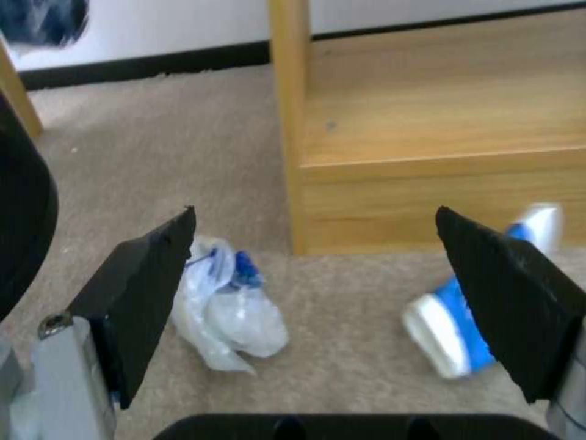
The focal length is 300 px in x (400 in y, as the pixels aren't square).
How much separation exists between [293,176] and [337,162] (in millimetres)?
45

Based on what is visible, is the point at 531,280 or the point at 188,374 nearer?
the point at 531,280

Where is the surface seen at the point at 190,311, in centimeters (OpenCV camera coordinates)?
(-8.9, 5.8, 25.1)

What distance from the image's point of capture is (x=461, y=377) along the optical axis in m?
0.237

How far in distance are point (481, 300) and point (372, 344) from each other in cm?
18.5

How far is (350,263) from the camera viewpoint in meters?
0.336

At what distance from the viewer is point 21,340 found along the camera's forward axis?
336mm

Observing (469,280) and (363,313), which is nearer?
(469,280)

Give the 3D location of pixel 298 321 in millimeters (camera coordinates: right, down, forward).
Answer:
(4, 77, 298)

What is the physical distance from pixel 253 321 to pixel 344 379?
86 mm

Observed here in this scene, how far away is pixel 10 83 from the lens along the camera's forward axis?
62.5cm

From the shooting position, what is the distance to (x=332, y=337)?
0.917 feet

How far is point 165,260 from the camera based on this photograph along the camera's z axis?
0.092 m

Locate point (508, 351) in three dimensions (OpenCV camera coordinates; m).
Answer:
(0.062, 0.029, 0.086)

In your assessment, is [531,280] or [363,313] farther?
[363,313]

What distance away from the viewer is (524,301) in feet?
0.262

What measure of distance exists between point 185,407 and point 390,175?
9.78 inches

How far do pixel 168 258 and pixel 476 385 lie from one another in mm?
247

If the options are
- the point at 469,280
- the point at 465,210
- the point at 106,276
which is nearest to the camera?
the point at 106,276

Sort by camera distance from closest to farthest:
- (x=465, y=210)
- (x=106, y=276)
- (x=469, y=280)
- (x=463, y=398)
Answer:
(x=106, y=276)
(x=469, y=280)
(x=463, y=398)
(x=465, y=210)

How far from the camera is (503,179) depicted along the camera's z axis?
0.922 feet

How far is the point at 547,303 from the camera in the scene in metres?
0.073

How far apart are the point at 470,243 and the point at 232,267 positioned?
0.201 m
